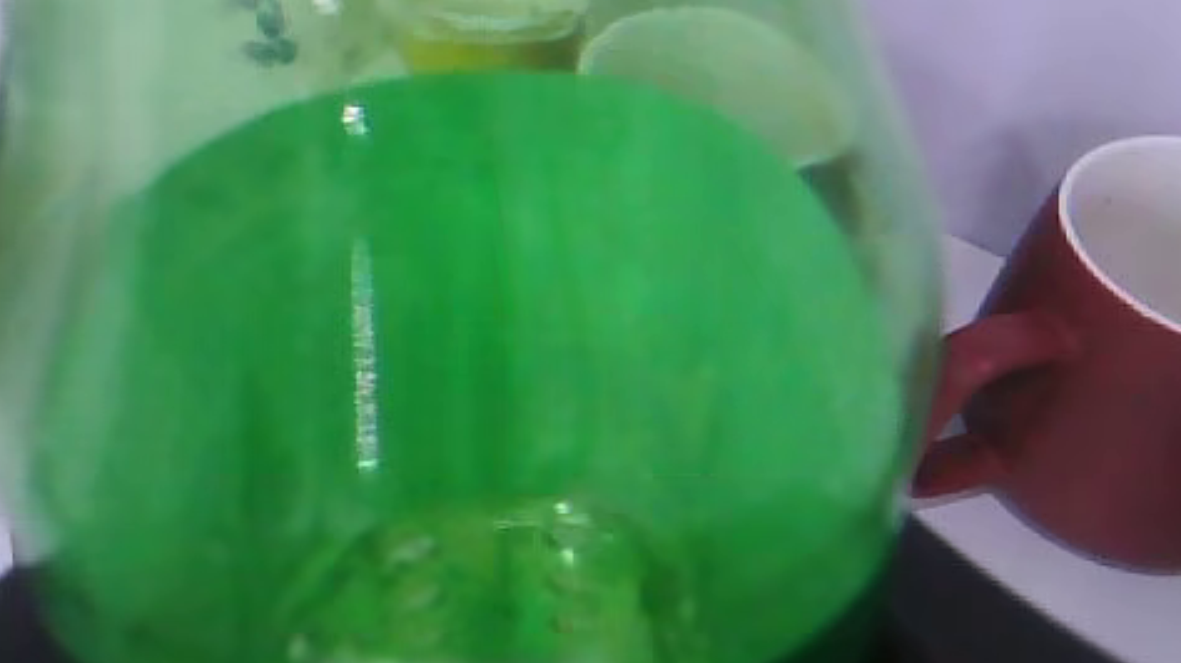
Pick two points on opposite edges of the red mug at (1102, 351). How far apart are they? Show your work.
Actual size ≈ 11.1 cm
Edges: (1102, 148), (1102, 557)
Size in pixels = 557 - 148 = 409 px
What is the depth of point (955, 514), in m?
0.358
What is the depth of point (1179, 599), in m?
0.339
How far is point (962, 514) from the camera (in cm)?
35.8
